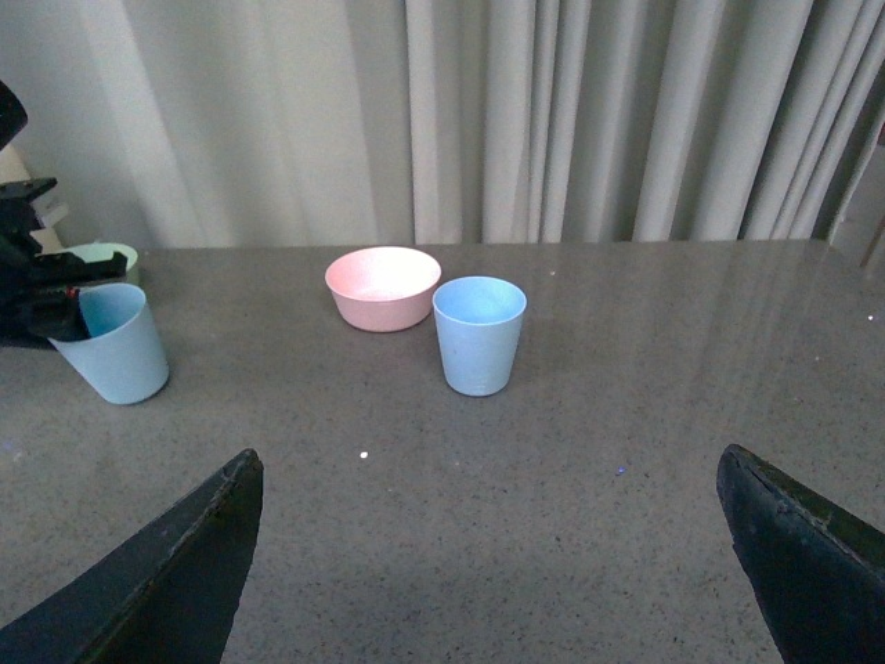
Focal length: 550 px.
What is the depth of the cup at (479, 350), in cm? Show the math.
True size: about 10.5 cm
Edges: (479, 277), (479, 396)
Apparent size = 396 - 277 = 119 px
Distance from the camera = focal length * true size / apparent size = 550 * 10.5 / 119 = 48.5 cm
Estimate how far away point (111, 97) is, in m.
0.639
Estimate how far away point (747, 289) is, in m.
0.637
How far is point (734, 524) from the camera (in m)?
0.095
